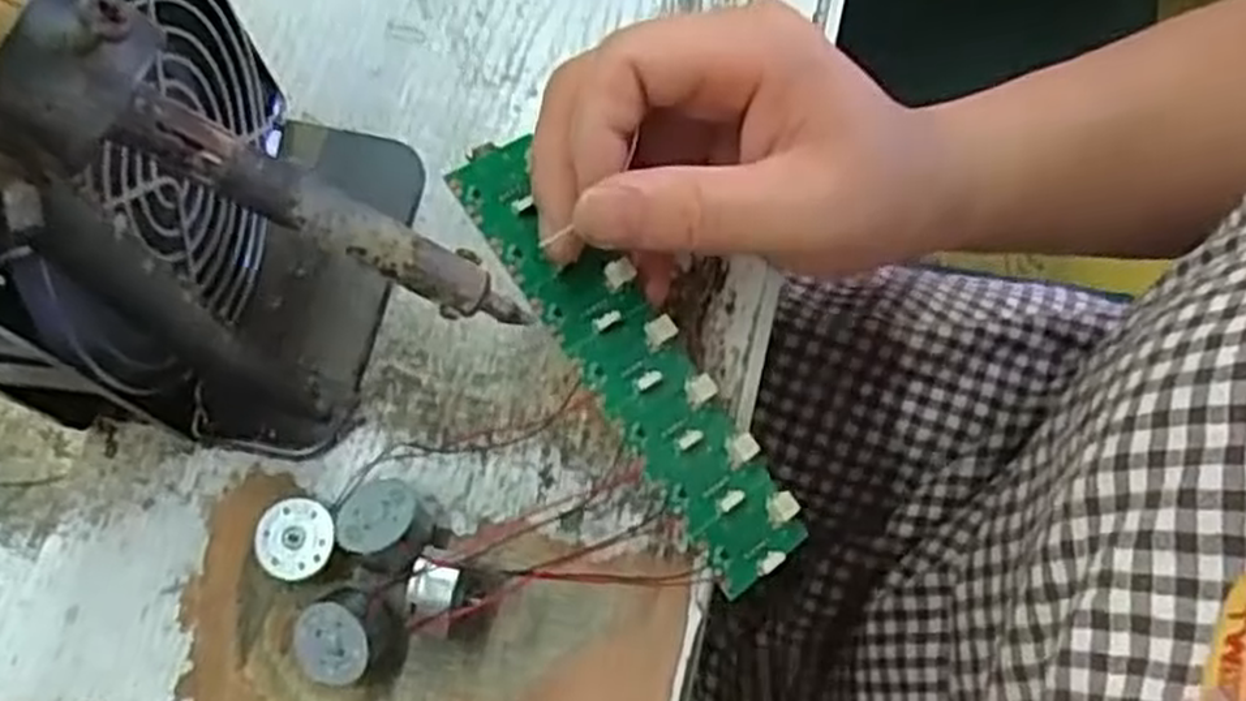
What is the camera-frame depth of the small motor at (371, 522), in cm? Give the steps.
Edges: (335, 517), (414, 517)
Physical size across the view ≈ 2.2 cm
Size in pixels = 414 - 335 = 79 px
Focal length ≈ 1030 px
Depth = focal length * physical size / size in pixels = 1030 * 2.2 / 79 = 28.7 cm
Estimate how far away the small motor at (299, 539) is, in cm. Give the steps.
Edges: (294, 496), (294, 582)
Physical size across the view ≈ 2.4 cm
Size in pixels = 582 - 496 = 86 px
Depth = focal length * physical size / size in pixels = 1030 * 2.4 / 86 = 28.7 cm
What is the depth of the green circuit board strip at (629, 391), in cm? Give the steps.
Edges: (486, 142), (776, 570)
Physical size across the view ≈ 14.1 cm
Size in pixels = sqrt((776 - 486)^2 + (570 - 142)^2) = 517 px
Depth = focal length * physical size / size in pixels = 1030 * 14.1 / 517 = 28.1 cm
